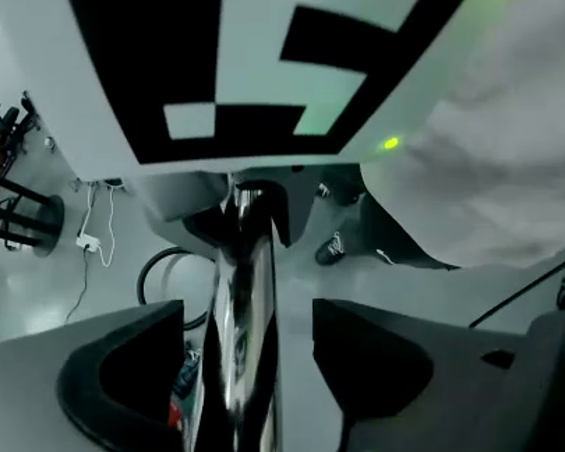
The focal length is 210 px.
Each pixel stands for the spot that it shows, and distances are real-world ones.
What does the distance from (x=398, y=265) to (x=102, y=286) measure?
66.93 inches

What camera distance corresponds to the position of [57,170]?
1.305 m

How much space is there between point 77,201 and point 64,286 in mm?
678

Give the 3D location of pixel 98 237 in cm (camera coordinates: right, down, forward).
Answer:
(-123.5, 11.6, 112.1)

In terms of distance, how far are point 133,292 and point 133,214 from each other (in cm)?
49.4

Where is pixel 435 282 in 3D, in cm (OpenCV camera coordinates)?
(77.2, 29.4, 97.5)

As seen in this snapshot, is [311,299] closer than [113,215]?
Yes

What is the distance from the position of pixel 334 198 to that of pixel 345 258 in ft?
1.002

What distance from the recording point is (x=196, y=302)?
40.03 inches

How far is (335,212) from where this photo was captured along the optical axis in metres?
1.084

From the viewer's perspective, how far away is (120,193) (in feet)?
3.906

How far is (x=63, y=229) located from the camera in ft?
3.793

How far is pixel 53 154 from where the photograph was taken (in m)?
1.373

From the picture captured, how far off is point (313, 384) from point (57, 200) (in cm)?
230.2

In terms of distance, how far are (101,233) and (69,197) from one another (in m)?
0.615

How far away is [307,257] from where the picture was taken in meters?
1.042

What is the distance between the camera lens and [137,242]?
1105 mm

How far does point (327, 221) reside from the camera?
3.534 feet

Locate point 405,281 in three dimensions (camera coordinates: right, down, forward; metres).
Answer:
(0.599, 0.274, 0.988)
